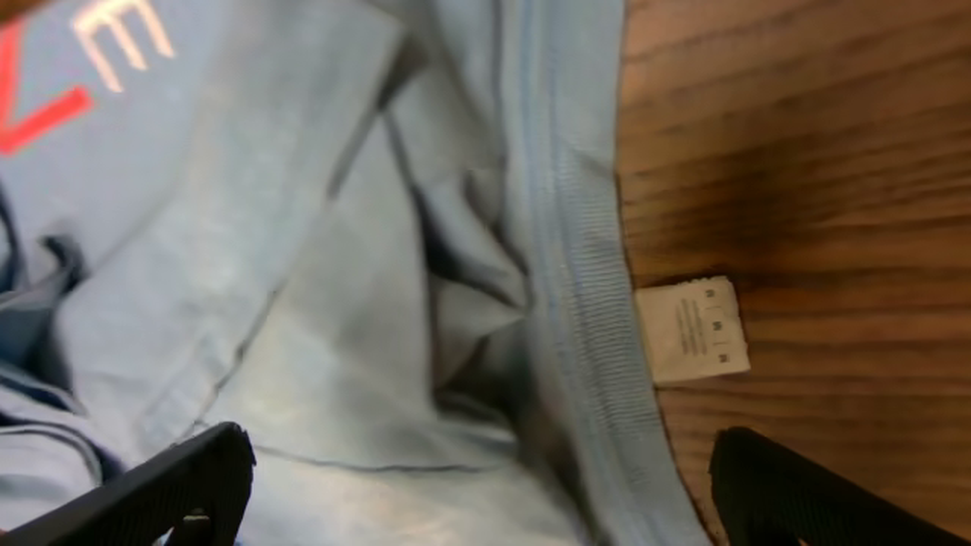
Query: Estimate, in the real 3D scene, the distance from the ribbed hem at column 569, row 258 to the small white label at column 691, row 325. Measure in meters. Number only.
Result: 0.04
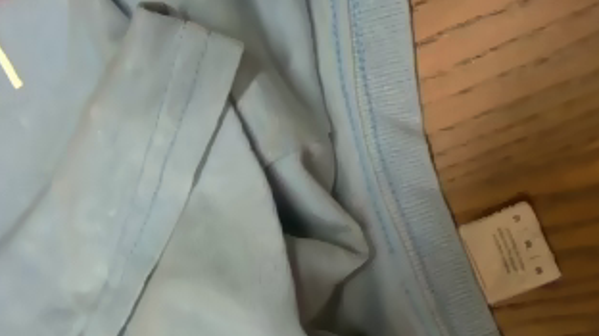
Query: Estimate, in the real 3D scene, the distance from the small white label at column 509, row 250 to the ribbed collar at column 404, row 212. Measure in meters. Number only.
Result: 0.04
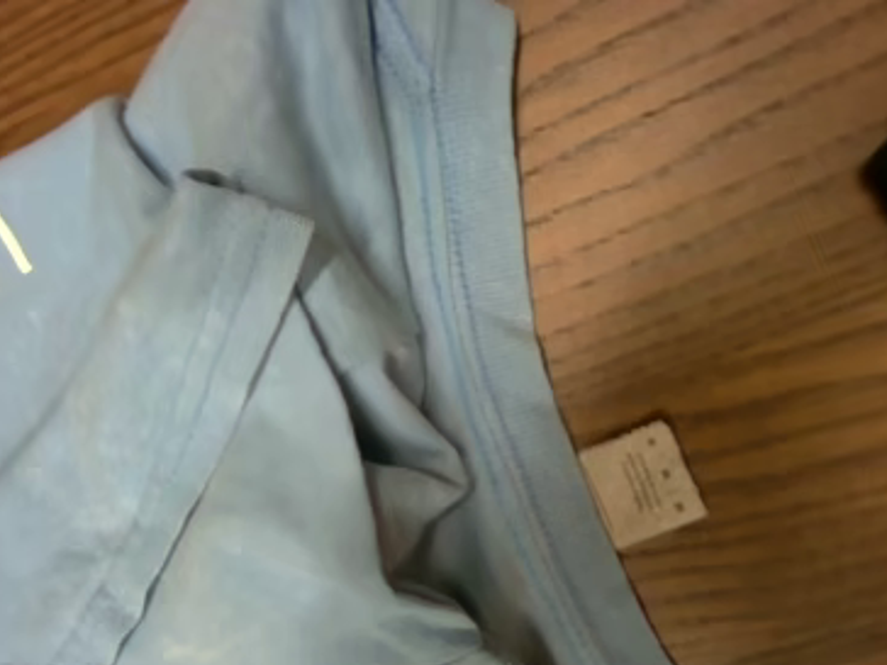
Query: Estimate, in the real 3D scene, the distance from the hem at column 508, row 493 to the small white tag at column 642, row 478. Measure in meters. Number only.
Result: 0.03
